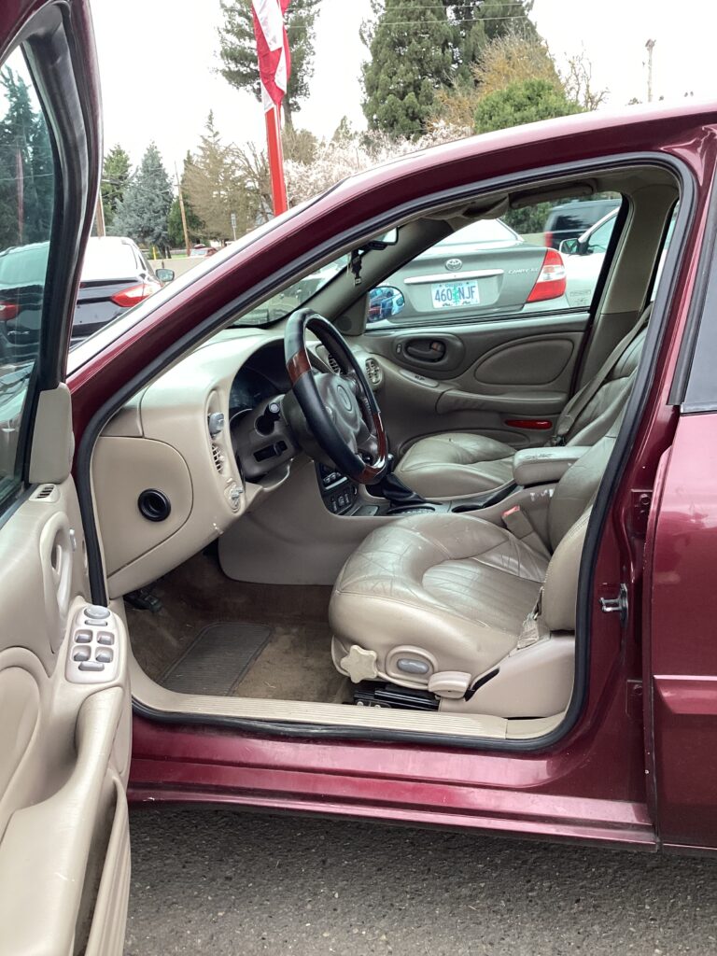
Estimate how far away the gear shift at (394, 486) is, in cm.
225.2
